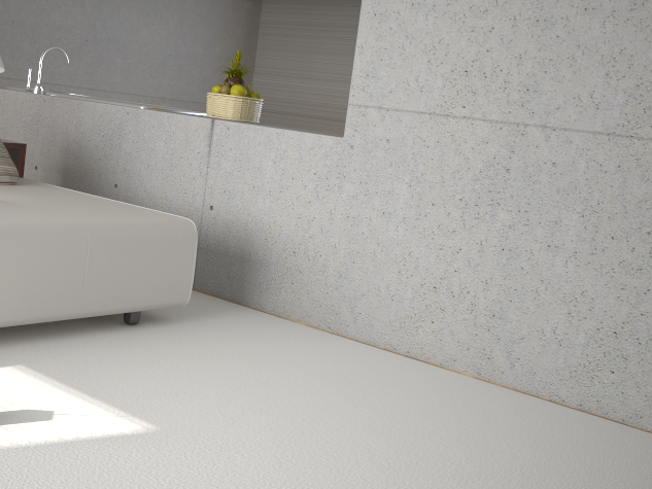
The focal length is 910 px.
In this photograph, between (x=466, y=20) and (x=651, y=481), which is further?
(x=466, y=20)

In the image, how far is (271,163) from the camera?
16.4ft

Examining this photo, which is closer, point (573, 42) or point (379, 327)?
point (573, 42)

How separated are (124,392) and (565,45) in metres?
2.36

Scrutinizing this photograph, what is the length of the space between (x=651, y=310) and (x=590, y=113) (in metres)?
0.86

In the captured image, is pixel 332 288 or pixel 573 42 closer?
pixel 573 42

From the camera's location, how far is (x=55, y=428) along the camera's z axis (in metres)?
2.94

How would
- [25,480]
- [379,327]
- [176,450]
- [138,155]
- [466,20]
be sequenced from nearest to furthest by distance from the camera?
1. [25,480]
2. [176,450]
3. [466,20]
4. [379,327]
5. [138,155]

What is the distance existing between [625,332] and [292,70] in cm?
684

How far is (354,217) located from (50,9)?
4.78m

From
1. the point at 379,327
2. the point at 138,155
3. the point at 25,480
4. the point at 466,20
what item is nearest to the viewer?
the point at 25,480

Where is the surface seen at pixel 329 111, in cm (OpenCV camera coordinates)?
(3, -144, 981)

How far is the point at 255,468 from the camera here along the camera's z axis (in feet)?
9.35

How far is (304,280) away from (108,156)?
1.76 metres

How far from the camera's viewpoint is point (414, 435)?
3361 mm

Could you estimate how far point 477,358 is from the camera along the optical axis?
4282 millimetres

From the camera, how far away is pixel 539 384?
4.11 m

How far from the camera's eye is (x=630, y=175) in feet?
12.6

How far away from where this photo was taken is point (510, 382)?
13.7ft

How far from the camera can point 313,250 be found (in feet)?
15.9

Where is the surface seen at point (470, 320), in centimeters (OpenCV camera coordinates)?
(67, 35, 430)

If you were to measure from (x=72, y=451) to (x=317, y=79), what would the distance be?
297 inches

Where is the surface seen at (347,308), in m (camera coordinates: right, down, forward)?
(0.11, 0.33, 4.71)
